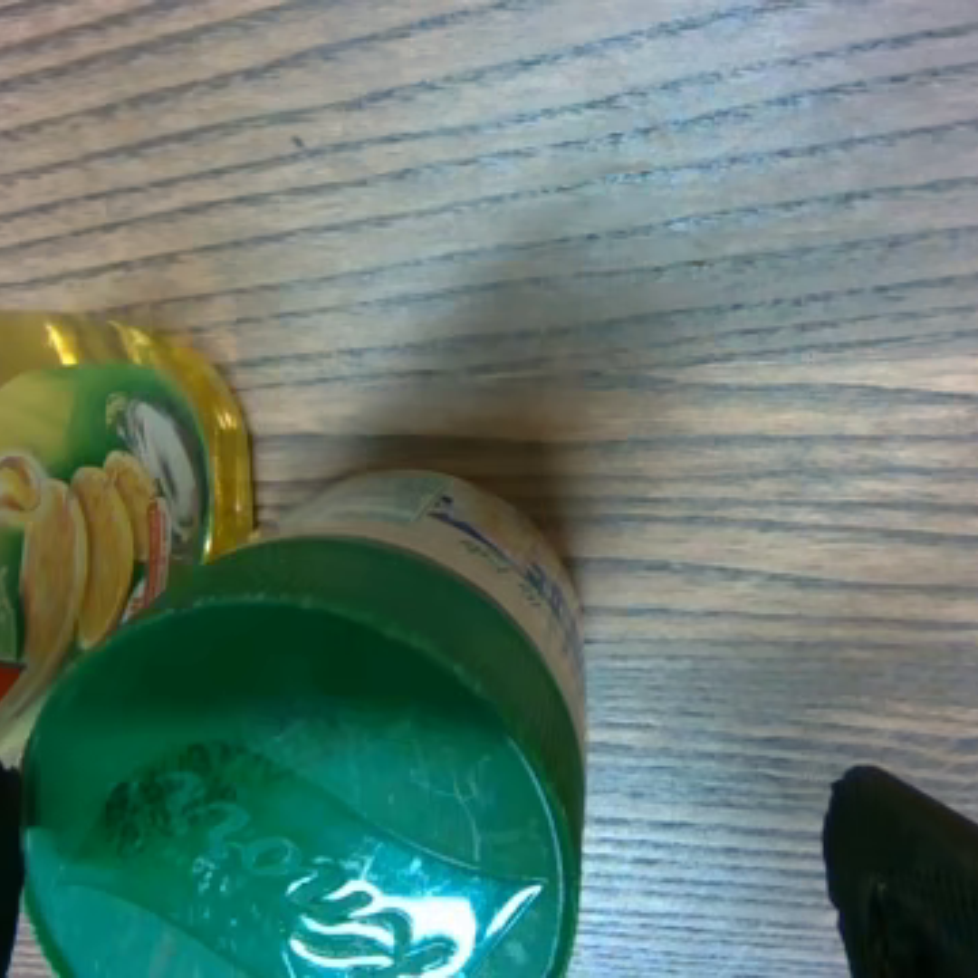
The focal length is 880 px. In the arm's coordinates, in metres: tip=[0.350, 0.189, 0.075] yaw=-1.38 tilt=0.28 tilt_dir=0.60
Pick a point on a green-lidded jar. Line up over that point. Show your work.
Green-lidded jar: at (305, 759)
Where the gripper would land: (443, 809)
Error right in the picture ~ -0.014 m
Error up in the picture ~ 0.005 m
Picture right, in the arm's axes = (cos(yaw), sin(yaw)) = (cos(-1.38), sin(-1.38)) = (0.190, -0.982)
Picture up, in the arm's axes = (-sin(yaw), cos(yaw)) = (0.982, 0.190)
Move = error right * picture right + error up * picture up = -0.014 * (0.190, -0.982) + 0.005 * (0.982, 0.190) = (0.002, 0.015) m
New position = tip + move = (0.350, 0.189) + (0.002, 0.015) = (0.352, 0.204) m
Length of the move = sqrt(0.002**2 + 0.015**2) = 0.015 m
Lined up to begin with (within 0.02 m)? 0.015 < 0.02, so yes
